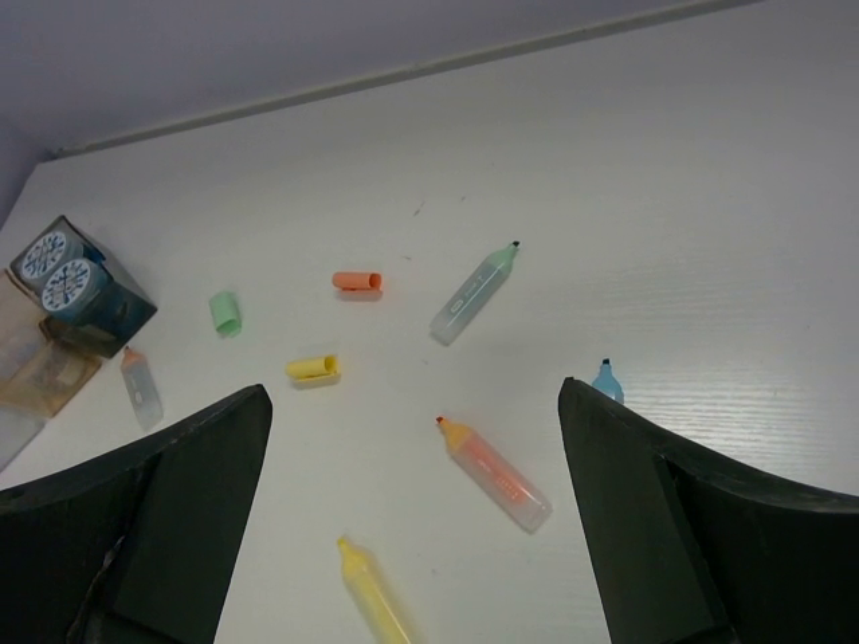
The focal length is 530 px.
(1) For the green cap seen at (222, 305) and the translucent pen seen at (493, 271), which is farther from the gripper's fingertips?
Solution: the green cap
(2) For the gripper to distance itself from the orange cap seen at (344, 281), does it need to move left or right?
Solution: right
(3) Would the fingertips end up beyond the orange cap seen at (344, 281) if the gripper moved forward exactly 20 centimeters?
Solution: no
